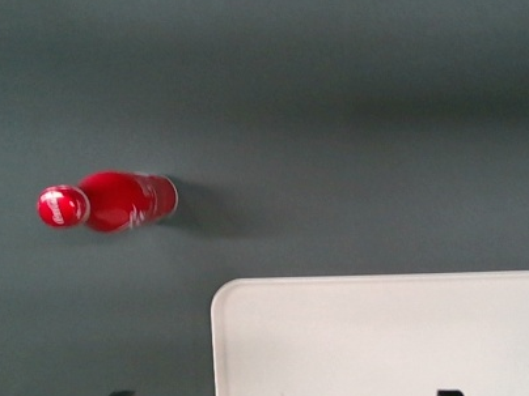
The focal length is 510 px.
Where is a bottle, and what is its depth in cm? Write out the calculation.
Location: (111, 200)
Opposite edges: (107, 171), (107, 231)
Size in the image = 231 − 171 = 60 px
Physical size ≈ 5.0 cm
Depth = focal length × physical size ÷ size in the image = 510 × 5.0 ÷ 60 = 42.5 cm
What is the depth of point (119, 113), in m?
0.51
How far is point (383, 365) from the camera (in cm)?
52.5
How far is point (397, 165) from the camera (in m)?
0.51
